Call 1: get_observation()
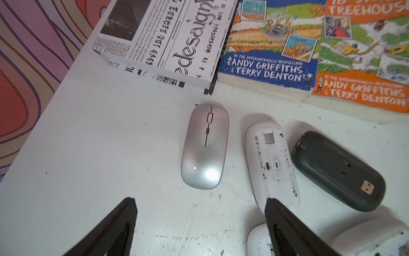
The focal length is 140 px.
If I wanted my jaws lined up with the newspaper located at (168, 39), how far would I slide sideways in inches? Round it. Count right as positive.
-2
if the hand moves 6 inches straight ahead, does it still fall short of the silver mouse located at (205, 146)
No
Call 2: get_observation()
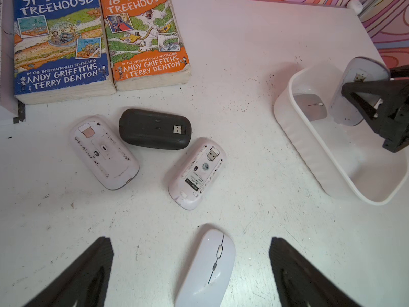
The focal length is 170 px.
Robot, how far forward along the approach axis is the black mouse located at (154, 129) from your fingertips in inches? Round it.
7
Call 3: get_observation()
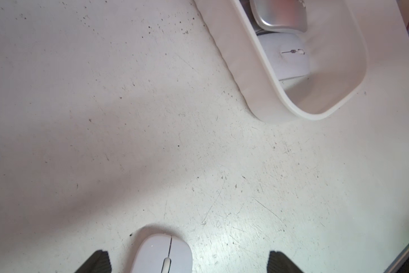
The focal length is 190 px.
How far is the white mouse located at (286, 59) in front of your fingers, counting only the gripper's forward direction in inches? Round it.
8
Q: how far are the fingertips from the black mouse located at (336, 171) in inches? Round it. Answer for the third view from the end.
7
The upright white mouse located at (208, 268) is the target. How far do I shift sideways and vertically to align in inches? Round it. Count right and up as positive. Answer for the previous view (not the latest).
(1, -6)
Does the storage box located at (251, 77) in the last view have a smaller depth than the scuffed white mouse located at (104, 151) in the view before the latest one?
Yes
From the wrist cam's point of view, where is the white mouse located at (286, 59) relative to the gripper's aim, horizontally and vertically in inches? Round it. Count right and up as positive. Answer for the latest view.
(5, 3)
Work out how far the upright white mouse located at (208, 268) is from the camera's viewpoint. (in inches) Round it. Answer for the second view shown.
9
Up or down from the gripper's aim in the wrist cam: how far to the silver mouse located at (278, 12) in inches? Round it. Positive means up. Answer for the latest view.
5
